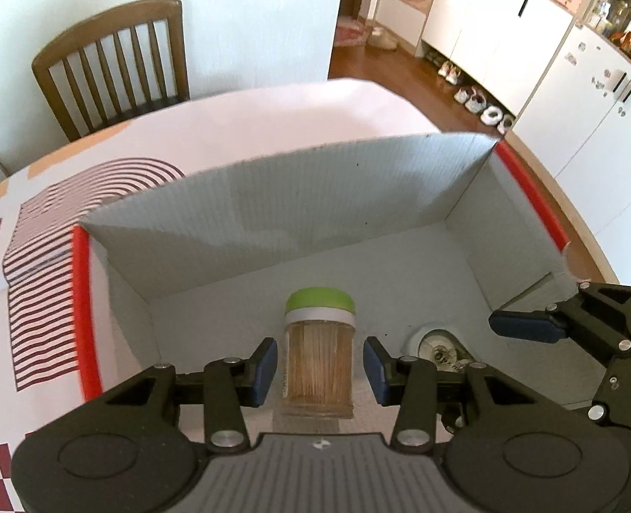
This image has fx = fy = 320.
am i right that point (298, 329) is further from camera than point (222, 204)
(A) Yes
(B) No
(A) Yes
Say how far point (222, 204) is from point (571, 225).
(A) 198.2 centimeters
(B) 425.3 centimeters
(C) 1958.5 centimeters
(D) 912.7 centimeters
(A) 198.2 centimeters
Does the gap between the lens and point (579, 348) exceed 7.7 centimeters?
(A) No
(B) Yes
(B) Yes
